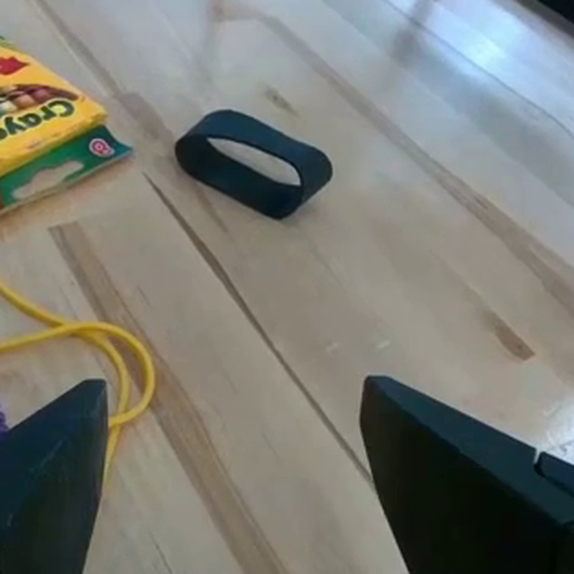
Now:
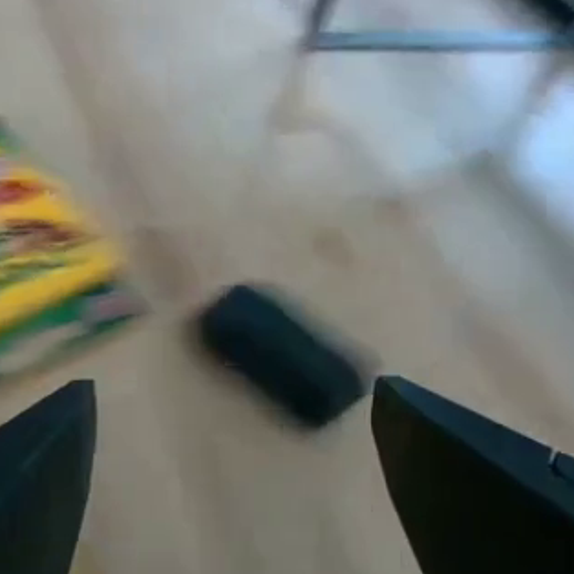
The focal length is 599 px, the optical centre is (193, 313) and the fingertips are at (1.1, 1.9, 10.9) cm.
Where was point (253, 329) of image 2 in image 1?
[230, 138]
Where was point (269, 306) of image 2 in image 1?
[245, 117]
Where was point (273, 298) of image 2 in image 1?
[246, 114]
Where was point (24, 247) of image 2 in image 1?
[17, 106]
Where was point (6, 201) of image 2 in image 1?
out of view
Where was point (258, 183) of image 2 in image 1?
[205, 58]
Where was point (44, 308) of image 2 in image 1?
[45, 149]
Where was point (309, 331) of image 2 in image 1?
[281, 132]
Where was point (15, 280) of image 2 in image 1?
[16, 129]
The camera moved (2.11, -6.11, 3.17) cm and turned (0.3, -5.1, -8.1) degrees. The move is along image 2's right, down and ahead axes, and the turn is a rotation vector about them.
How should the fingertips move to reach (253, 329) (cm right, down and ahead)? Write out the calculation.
In image 1: (230, 138)
Lens distortion: small
Without the rotation = (230, 138) rotated by (-0.3, 5.1, 8.1) degrees = (308, 150)
Shift in y = 150 - 329 = -179 px
Pixels from centre = 150 - 313 = -163 px
Depth = (focal length * move down - pixels from centre * move ahead) / shift = (599 * (-6.11) - (-163) * 3.17) / (-179) = (-3659.89 - (-516.71)) / (-179) = -3143.18 / (-179) = 17.6 cm
Right of the camera = (x - centre x) * depth / focal length = (253 - 193) * 17.6 / 599 = 1.8 cm
Down from the camera = (y - centre y) * depth / focal length = (329 - 313) * 17.6 / 599 = 0.5 cm
From the fingertips = (right, down, depth) - fingertips = (1.8, 0.5, 17.6) - (1.1, 1.9, 10.9) = (0.7, -1.4, 6.7) cm
Would closing now pinch that exact spot? no
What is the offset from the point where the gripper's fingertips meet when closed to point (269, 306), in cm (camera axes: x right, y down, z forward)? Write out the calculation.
In image 1: (245, 117)
Lens distortion: small
Without the rotation = (245, 117) rotated by (-0.3, 5.1, 8.1) degrees = (326, 131)
Shift in y = 131 - 306 = -175 px
Pixels from centre = 131 - 313 = -182 px
Depth = (focal length * move down - pixels from centre * move ahead) / shift = (599 * (-6.11) - (-182) * 3.17) / (-175) = (-3659.89 - (-576.94)) / (-175) = -3082.95 / (-175) = 17.6 cm
Right of the camera = (x - centre x) * depth / focal length = (269 - 193) * 17.6 / 599 = 2.2 cm
Down from the camera = (y - centre y) * depth / focal length = (306 - 313) * 17.6 / 599 = -0.2 cm
From the fingertips = (right, down, depth) - fingertips = (2.2, -0.2, 17.6) - (1.1, 1.9, 10.9) = (1.1, -2.1, 6.7) cm
Would closing now pinch that exact spot? no
